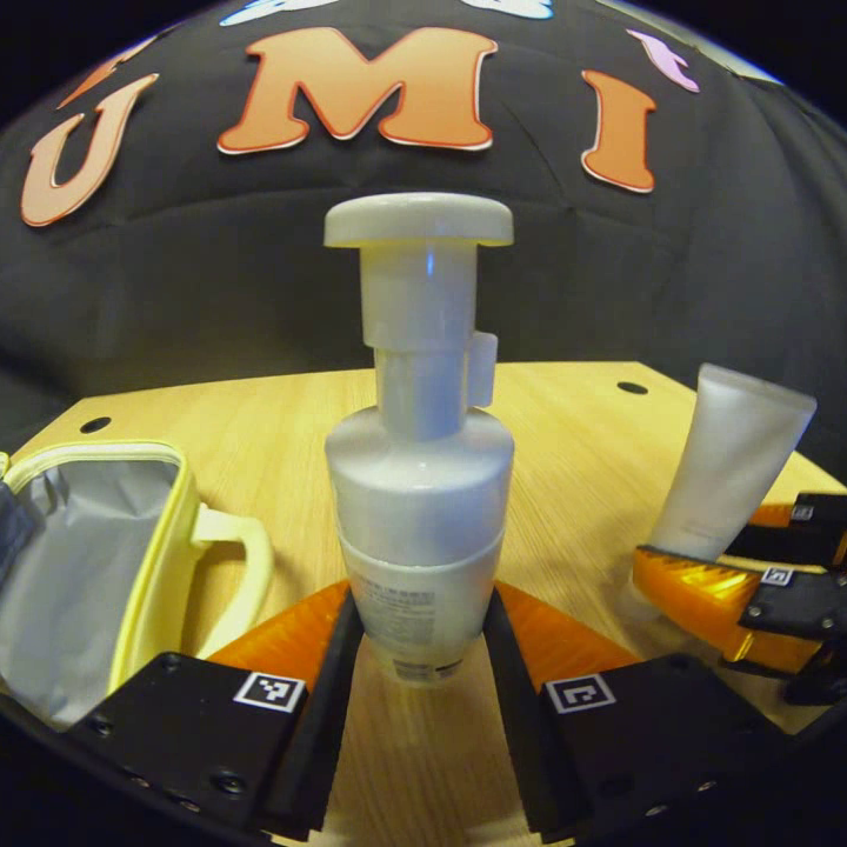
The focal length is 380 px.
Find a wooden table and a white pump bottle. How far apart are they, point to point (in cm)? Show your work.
Wooden table: pixel (579, 447), depth ≈ 40.1 cm
White pump bottle: pixel (420, 471), depth ≈ 8.1 cm
Offset across the image ≈ 17.4 cm
Depth offset = 40.1 − 8.1 = 32.0 cm
Distance = √(offset across the image² + depth offset²) = √(17.4² + 32.0²) = 36.4 cm
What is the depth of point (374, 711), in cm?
15.0
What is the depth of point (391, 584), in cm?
9.4
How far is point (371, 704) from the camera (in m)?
0.154
